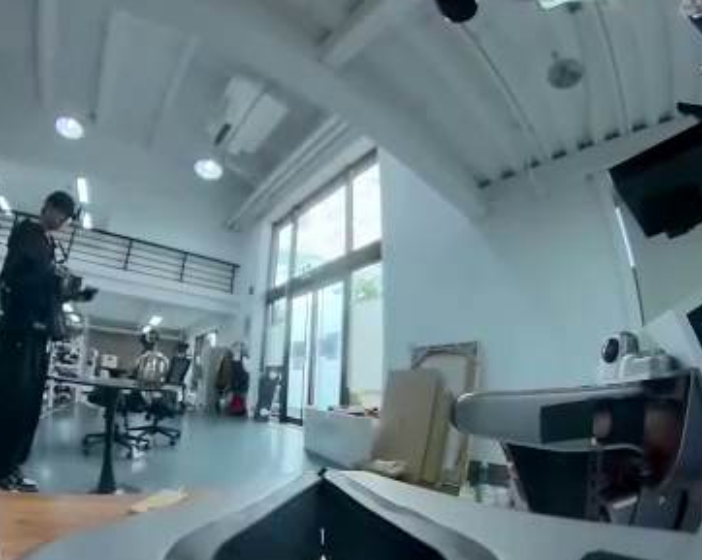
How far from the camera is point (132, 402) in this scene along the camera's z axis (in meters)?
2.066

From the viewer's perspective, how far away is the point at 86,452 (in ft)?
5.392

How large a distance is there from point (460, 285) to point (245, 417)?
408.1 cm

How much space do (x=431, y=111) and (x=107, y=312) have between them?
5.986 m

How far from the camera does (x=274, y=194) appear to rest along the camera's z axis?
5.546m

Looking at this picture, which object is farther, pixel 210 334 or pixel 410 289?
pixel 210 334

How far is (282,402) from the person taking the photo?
445.6 centimetres

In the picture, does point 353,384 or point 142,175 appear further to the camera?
point 142,175

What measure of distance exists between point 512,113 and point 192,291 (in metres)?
5.838

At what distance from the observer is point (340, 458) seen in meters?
2.537

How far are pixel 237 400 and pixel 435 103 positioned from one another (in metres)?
5.191

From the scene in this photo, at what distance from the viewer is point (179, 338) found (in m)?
5.410

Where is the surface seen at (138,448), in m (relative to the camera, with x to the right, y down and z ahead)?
(-1.976, 1.539, 2.028)

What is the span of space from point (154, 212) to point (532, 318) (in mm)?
6283

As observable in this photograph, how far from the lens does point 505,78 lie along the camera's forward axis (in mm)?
1699

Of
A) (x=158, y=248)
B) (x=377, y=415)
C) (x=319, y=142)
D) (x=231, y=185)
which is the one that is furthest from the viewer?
(x=231, y=185)

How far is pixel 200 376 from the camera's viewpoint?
506.6cm

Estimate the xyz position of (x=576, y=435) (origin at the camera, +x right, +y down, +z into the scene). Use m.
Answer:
(0.121, 0.075, 0.122)

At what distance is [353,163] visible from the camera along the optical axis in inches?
191.15

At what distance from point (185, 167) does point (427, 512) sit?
6733 mm

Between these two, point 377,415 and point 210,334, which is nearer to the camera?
point 377,415

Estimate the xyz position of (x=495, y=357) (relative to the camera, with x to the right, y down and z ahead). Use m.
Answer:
(1.244, 0.628, 2.353)

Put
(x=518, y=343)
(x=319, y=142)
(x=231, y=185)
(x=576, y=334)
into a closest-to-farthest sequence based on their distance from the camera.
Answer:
(x=576, y=334) → (x=518, y=343) → (x=319, y=142) → (x=231, y=185)
